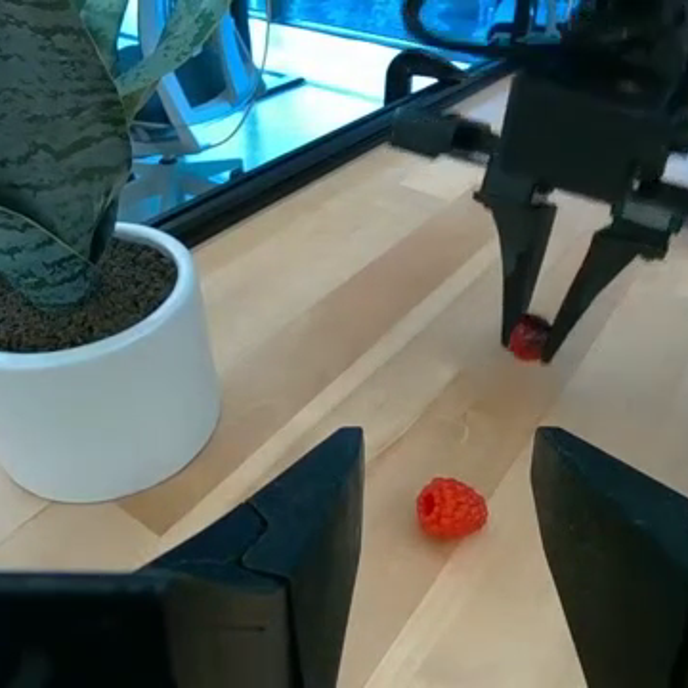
| fingertip aim correction toward the loose raspberry near x=453, y=507 | right by 1.6 cm, down by 7.8 cm |
| end effector to the loose raspberry near x=453, y=507 axial | 10.0 cm |
